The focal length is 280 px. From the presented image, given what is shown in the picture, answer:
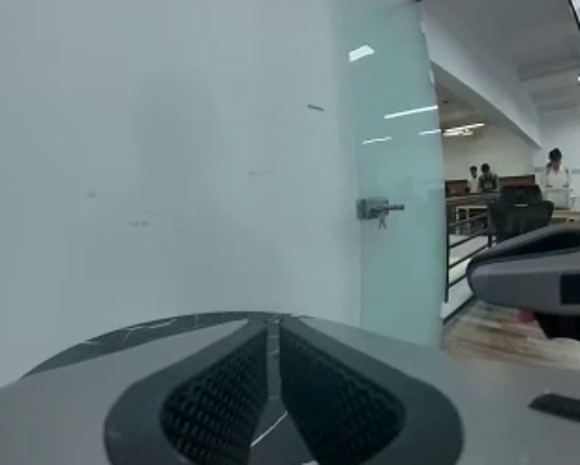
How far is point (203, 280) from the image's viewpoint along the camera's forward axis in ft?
2.704

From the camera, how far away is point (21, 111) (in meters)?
0.485

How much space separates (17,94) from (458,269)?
315.4cm

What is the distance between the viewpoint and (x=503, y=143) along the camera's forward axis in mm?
4760

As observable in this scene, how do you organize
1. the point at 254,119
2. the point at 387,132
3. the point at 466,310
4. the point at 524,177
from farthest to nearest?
the point at 524,177
the point at 466,310
the point at 387,132
the point at 254,119

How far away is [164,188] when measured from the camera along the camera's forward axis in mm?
734

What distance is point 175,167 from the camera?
0.746 metres

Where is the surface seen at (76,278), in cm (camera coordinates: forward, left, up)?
(61.8, 53.7, -13.5)

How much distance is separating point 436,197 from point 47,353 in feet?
5.726

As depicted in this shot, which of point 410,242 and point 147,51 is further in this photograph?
point 410,242

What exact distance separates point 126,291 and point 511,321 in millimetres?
2561

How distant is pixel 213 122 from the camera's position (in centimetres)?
79.8

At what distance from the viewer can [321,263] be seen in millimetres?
1082

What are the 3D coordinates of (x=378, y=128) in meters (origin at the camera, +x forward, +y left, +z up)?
(1.188, -0.403, 0.459)

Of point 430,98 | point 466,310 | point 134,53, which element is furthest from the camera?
point 466,310

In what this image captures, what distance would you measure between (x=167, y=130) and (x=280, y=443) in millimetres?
761

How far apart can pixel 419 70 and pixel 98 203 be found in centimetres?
173.2

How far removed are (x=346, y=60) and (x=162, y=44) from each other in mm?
795

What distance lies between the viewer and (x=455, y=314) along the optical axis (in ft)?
7.134

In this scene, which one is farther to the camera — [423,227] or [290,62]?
[423,227]

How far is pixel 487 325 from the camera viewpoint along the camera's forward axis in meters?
1.948

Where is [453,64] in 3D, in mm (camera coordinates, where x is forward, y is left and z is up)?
(2185, -1581, 1526)

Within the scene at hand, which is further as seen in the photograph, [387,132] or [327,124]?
[387,132]
